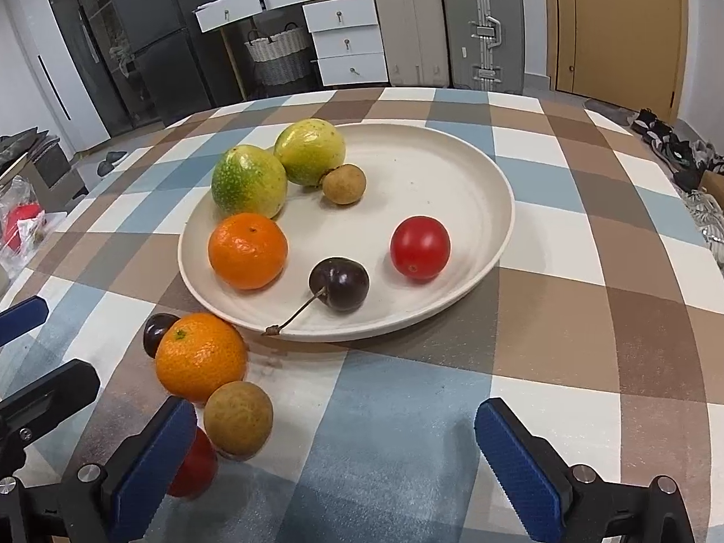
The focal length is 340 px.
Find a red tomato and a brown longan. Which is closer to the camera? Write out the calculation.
Red tomato: pixel (420, 246), depth ≈ 15.0 cm
Brown longan: pixel (343, 184), depth ≈ 20.1 cm
Depths: 15.0 < 20.1
Closer: red tomato
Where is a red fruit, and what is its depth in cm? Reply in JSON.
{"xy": [196, 464], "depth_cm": 11.3}
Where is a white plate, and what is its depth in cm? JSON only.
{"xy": [459, 171], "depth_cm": 20.8}
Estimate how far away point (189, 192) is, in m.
0.287
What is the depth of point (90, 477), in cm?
6.0
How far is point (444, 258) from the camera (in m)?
0.152
